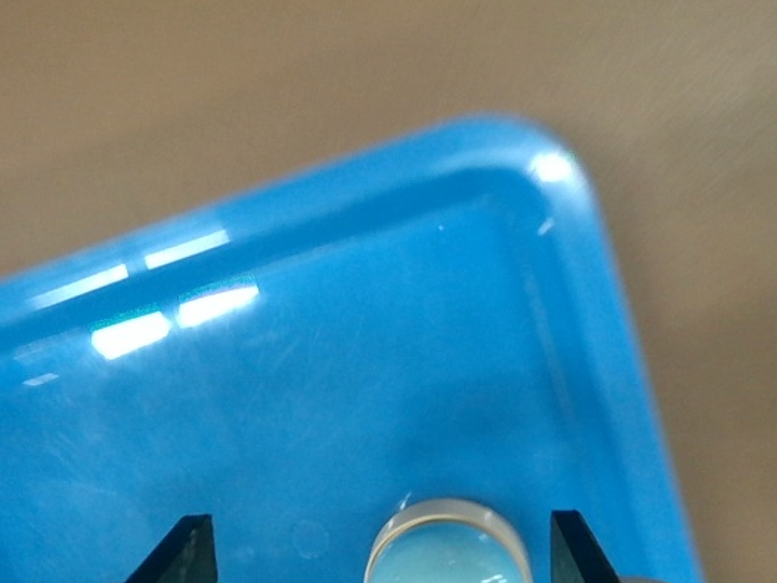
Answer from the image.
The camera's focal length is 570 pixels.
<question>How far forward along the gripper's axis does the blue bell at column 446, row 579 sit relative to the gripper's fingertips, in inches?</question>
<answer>1 inch</answer>
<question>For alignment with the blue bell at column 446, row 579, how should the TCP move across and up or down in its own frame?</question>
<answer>20 mm to the right / 34 mm down</answer>
